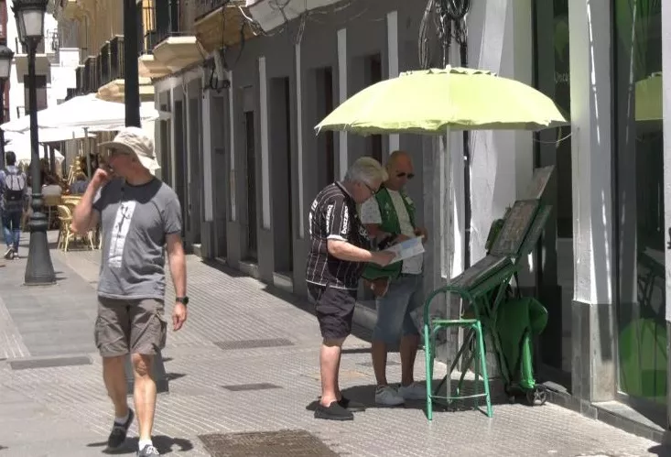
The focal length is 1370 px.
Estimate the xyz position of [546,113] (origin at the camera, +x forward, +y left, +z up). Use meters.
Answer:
(8.90, -1.37, 0.75)

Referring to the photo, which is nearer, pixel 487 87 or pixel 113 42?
pixel 487 87

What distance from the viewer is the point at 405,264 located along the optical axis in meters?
9.86

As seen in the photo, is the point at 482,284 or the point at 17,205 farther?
the point at 17,205

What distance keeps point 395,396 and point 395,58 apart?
486 cm

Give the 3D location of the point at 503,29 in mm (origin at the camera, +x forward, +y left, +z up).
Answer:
(10883, -1327, 1574)

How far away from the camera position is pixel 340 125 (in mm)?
9070

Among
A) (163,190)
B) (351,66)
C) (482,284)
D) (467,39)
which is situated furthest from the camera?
(351,66)

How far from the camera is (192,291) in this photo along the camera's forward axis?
725 inches

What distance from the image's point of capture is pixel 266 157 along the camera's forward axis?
63.5 feet

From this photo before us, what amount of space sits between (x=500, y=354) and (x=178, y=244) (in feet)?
9.69

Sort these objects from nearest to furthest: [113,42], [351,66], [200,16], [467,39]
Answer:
[467,39] < [351,66] < [200,16] < [113,42]

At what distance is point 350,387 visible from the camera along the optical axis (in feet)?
35.2

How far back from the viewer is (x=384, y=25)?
14.0 meters

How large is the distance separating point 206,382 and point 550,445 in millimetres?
3728

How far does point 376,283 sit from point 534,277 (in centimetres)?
148

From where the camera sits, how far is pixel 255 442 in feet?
28.2

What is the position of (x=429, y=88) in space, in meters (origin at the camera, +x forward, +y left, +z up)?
(8.96, -0.62, 0.91)

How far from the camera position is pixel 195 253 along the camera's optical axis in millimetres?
25109

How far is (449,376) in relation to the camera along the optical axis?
952 centimetres

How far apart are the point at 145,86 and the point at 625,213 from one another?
2446cm

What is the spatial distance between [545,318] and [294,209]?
331 inches

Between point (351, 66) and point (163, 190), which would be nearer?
point (163, 190)
